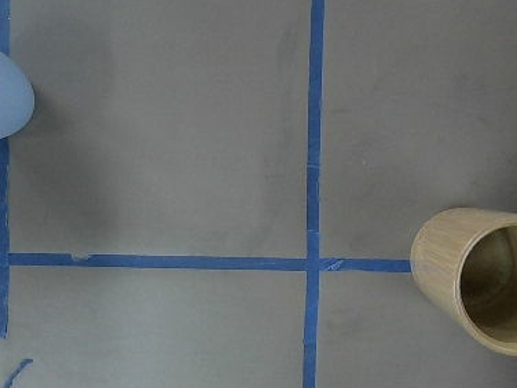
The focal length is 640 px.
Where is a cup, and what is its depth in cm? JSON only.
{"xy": [509, 273], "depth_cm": 48.0}
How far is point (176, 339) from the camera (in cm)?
50.6
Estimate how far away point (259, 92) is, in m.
0.49
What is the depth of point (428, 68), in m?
0.49
